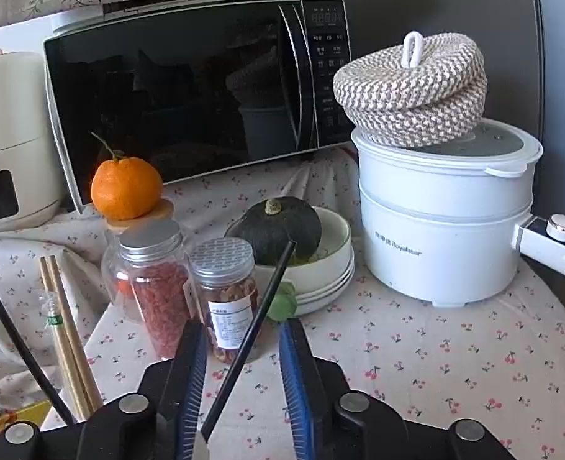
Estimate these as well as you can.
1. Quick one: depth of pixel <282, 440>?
Along the camera's viewing axis, pixel <282, 440> is 0.287 m out.
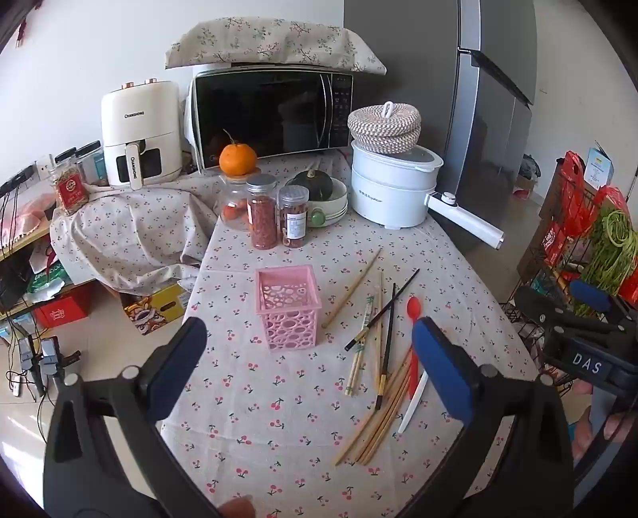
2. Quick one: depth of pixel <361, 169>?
Along the camera's viewing axis, pixel <361, 169> is 0.538 m out.
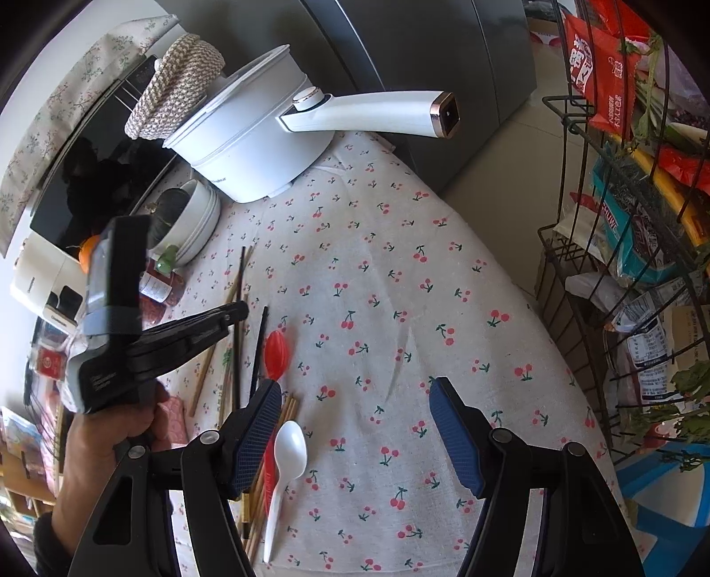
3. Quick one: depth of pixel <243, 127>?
Along the camera's viewing axis, pixel <243, 127> is 0.251 m out.
